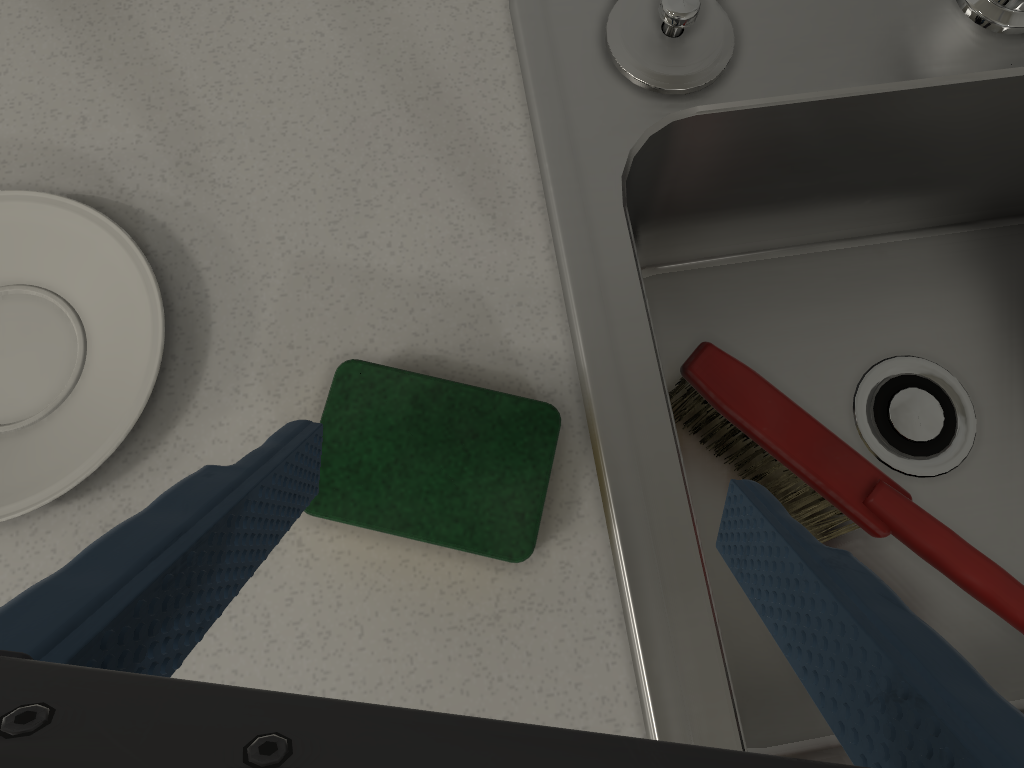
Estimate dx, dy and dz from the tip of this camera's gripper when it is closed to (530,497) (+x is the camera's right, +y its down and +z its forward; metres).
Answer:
(0.004, 0.012, 0.046)

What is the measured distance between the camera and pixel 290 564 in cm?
27.4

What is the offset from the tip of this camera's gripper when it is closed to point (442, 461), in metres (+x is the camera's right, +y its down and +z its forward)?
(-0.031, -0.002, 0.049)

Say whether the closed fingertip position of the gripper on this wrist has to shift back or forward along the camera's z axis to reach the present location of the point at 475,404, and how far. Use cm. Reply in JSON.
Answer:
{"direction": "forward", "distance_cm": 5.5}

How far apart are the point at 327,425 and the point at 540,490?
0.088m

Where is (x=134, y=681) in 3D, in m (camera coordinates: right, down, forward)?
(-0.041, 0.033, 0.071)

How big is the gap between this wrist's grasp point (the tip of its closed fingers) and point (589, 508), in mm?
86

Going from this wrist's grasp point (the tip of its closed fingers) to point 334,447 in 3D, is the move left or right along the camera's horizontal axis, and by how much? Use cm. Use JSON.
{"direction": "left", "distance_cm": 7.4}

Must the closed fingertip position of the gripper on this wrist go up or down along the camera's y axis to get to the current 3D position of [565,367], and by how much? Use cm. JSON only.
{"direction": "up", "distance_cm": 4.0}

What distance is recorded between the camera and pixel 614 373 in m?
0.295

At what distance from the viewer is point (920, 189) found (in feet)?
1.468

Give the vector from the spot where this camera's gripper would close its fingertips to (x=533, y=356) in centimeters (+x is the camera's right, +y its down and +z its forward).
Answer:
(0.7, -4.5, 9.4)

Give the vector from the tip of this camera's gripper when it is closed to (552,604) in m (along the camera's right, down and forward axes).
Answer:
(0.014, 0.061, 0.067)

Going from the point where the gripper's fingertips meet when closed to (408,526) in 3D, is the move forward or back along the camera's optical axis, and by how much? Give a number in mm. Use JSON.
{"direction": "forward", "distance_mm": 42}

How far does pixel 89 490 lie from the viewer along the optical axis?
0.279 metres

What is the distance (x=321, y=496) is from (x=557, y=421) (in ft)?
0.319

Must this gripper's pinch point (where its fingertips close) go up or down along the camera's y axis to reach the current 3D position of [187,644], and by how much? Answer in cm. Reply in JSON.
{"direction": "down", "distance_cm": 1.8}

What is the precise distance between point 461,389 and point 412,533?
0.196ft

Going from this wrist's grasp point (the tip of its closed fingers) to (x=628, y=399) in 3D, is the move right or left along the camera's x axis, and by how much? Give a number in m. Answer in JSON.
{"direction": "right", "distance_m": 0.050}

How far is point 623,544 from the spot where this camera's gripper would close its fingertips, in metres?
0.091
